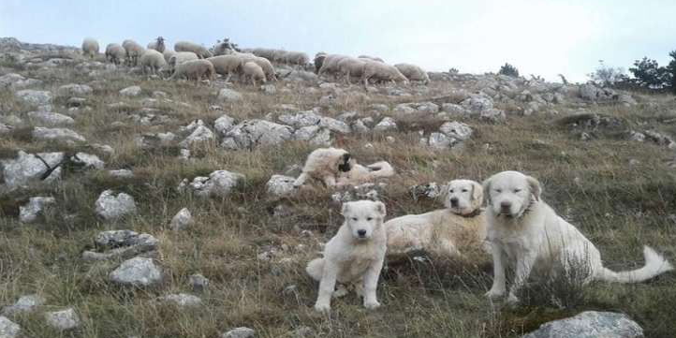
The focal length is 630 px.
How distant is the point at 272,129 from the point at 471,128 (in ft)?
14.0

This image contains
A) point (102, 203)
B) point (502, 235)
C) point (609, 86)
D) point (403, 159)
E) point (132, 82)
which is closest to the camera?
point (502, 235)

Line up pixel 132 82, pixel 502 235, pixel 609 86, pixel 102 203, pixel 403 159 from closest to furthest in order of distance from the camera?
pixel 502 235 → pixel 102 203 → pixel 403 159 → pixel 132 82 → pixel 609 86

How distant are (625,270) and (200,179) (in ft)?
19.8

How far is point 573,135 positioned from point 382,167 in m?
5.50

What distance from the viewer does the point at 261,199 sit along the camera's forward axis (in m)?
9.19

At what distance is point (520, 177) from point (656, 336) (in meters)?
1.88

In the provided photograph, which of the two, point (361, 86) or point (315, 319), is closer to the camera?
point (315, 319)

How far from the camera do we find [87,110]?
14.9 metres

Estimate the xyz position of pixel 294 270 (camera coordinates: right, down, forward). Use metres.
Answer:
(-0.45, 1.05, 6.56)

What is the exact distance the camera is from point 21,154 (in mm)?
10305

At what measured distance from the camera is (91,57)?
1131 inches

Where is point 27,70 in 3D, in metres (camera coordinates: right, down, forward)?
(-11.00, -3.49, 22.40)

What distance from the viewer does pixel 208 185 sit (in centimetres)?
938

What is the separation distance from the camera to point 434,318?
4928 mm

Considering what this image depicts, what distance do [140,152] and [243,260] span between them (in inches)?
192

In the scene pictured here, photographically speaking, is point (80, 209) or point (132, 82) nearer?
point (80, 209)

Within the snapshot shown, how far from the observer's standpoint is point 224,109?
1544 cm

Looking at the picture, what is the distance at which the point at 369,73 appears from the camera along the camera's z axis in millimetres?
22686

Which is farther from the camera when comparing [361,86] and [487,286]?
[361,86]

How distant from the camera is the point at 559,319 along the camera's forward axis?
431 centimetres

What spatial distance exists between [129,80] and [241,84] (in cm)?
351

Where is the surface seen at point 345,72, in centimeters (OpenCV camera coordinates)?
(26, -354, 2308)
